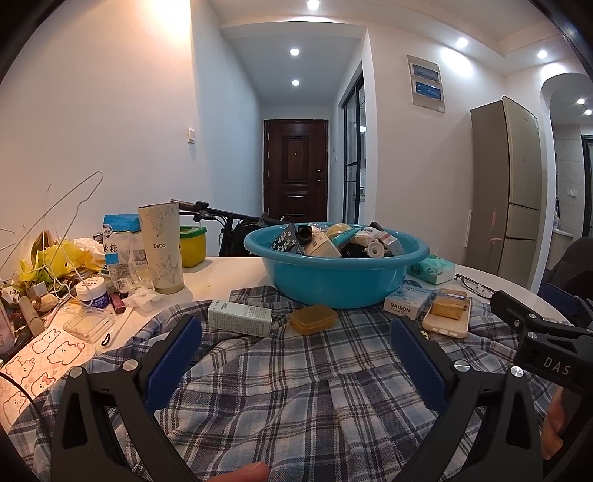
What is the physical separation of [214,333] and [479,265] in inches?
78.37

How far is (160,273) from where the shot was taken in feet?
1.203

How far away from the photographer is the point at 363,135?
214.5cm

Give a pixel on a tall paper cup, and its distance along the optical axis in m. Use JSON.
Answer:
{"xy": [161, 248], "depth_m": 0.356}

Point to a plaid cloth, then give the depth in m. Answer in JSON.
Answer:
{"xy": [297, 389], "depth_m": 0.195}

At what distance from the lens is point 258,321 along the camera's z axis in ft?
0.870

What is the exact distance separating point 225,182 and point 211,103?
0.776 m

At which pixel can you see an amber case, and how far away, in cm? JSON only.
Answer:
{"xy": [313, 320], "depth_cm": 29.4}

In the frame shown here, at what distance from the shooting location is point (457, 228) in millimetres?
1601

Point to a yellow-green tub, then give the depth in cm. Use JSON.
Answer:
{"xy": [193, 247], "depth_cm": 51.7}

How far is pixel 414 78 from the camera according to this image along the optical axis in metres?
1.254

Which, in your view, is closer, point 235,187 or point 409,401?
point 409,401

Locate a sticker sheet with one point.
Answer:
(41, 356)

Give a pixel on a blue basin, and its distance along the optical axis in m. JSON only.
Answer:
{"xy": [345, 286], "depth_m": 0.312}

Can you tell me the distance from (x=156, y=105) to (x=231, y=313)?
1125 millimetres

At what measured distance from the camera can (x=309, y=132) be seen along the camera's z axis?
386.7 centimetres

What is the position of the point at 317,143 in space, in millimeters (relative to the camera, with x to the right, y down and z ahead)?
(394, -2001, 3923)

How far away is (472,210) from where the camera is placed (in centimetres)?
152.5

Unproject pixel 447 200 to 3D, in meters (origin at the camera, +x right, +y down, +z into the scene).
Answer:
(1.247, -0.414, 1.540)

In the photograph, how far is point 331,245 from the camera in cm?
40.8

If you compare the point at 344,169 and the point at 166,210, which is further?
the point at 344,169

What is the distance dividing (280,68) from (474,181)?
8.347 ft

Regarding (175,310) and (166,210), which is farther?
(166,210)
